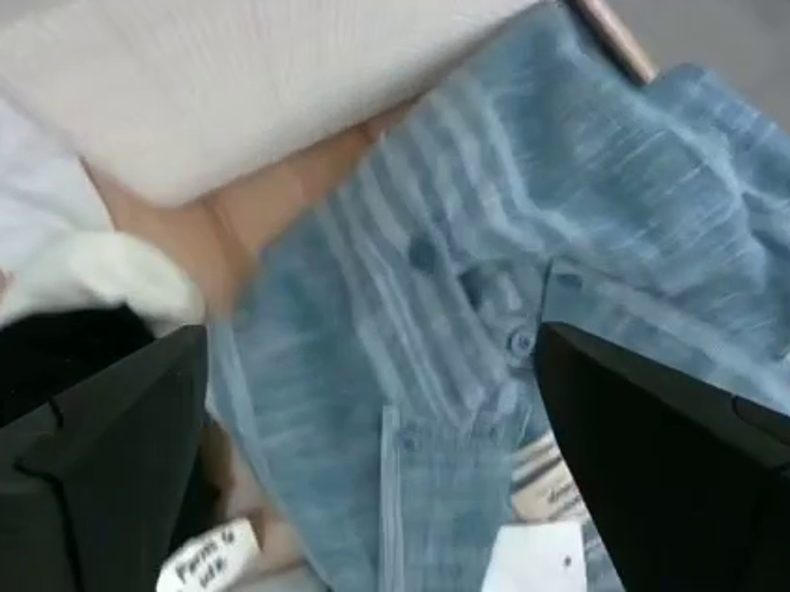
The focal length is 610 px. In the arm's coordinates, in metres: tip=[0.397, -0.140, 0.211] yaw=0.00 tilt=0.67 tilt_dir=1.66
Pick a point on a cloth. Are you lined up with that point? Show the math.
Cloth: at (576, 198)
Going straight down, the gripper lands at: (381, 414)
Offset right in the picture ≈ 0.092 m
Offset up in the picture ≈ 0.096 m
Picture right, in the arm's axes = (cos(yaw), sin(yaw)) = (cos(0.00), sin(0.00)) = (1.000, 0.000)
Picture up, in the arm's axes = (-sin(yaw), cos(yaw)) = (0.000, 1.000)
Move = offset right * picture right + offset up * picture up = 0.092 * (1.000, 0.000) + 0.096 * (0.000, 1.000) = (0.092, 0.096) m
Target = tip + move = (0.397, -0.140) + (0.092, 0.096) = (0.489, -0.044) m
Length of the move = sqrt(0.092^2 + 0.096^2) = 0.133 m
Lined up (within 0.02 m)? 0.133 >= 0.02, so no
